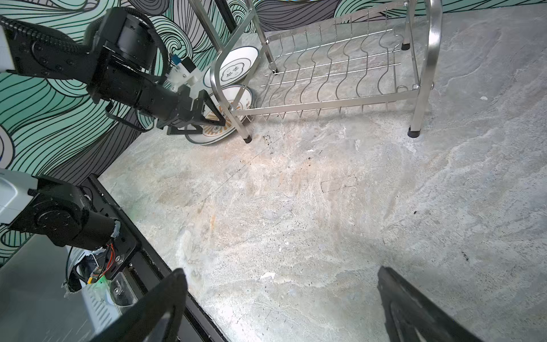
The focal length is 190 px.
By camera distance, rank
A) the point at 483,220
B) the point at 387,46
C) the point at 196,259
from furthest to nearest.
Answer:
1. the point at 387,46
2. the point at 196,259
3. the point at 483,220

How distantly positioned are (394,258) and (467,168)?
0.151 meters

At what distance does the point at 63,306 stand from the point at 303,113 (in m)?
0.577

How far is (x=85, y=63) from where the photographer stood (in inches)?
10.67

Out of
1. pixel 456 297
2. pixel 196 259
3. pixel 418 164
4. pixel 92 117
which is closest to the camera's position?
pixel 456 297

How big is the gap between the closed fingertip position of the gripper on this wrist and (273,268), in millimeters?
192

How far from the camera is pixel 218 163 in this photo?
423mm

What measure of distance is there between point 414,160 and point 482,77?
7.44 inches

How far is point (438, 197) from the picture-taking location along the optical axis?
246 mm

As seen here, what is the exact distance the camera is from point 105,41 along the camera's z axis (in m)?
0.280

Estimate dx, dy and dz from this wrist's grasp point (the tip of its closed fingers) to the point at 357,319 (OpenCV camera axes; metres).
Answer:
(0.084, 0.104, 0.117)

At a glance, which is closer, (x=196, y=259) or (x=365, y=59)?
(x=196, y=259)

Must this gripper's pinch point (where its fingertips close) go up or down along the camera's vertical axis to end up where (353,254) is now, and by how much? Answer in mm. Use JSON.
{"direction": "down", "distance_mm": 53}

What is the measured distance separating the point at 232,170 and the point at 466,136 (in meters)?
0.389

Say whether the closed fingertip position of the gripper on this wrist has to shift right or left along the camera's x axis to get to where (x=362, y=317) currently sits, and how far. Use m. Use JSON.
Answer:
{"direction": "right", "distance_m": 0.089}

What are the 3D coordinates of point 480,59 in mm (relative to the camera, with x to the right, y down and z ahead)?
(347, -179, 334)

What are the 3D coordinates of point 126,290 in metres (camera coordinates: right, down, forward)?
(-0.263, 0.194, 0.326)

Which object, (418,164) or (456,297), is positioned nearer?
(456,297)

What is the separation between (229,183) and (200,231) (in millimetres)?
96

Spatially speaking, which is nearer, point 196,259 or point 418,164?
point 418,164

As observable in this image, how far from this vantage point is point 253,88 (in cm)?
53.6

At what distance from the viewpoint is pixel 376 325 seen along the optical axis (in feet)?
0.666

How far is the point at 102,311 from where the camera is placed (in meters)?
0.321

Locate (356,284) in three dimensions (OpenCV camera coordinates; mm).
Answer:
(88, 129, 227)

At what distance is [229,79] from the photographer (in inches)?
23.63

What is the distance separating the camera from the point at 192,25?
2.335 ft

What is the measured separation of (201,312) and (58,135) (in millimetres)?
622
